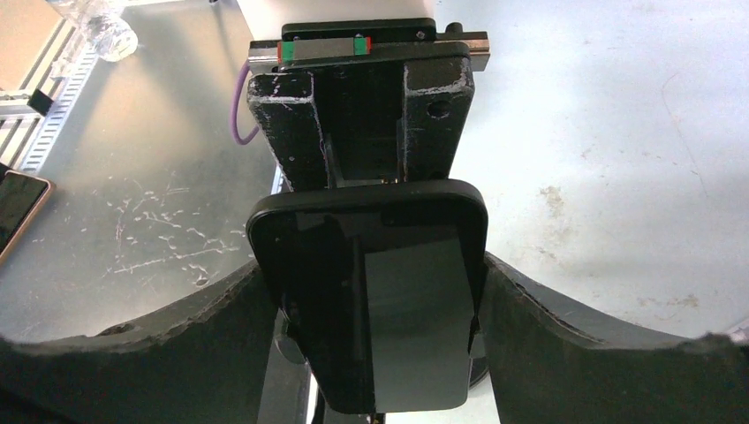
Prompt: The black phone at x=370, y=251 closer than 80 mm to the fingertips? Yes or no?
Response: Yes

